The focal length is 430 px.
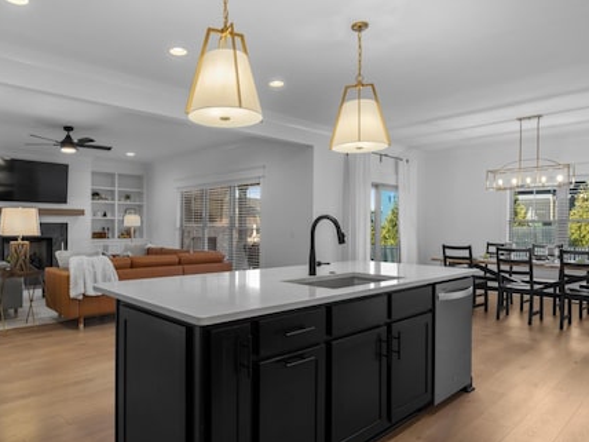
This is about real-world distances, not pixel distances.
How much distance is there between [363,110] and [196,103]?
126cm

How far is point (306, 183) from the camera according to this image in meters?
6.81

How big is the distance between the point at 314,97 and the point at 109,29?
2.59 meters

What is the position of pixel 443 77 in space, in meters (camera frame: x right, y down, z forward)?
(1.54, -1.51, 4.80)

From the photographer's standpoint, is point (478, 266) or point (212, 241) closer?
point (478, 266)

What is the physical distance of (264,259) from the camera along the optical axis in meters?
7.48

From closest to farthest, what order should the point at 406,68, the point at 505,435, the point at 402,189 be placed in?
the point at 505,435, the point at 406,68, the point at 402,189

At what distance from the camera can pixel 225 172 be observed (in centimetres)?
822

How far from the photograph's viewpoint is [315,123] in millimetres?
6473

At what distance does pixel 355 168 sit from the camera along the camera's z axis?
7.12 metres

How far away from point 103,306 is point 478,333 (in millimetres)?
4258

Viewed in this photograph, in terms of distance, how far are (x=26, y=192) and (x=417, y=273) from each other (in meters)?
7.63

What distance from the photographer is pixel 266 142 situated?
7.44 metres

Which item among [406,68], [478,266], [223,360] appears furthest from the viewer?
[478,266]

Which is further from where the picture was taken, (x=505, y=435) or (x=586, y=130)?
(x=586, y=130)

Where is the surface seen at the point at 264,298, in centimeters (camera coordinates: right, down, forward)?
(-14, 34, 192)

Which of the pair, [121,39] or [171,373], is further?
[121,39]

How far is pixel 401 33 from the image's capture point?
366 centimetres

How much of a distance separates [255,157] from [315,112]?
2.04m

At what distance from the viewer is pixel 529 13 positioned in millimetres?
3434

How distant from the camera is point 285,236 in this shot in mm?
7134

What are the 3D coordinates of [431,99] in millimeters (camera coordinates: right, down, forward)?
(1642, -1488, 5578)

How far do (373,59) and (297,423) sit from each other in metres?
3.38
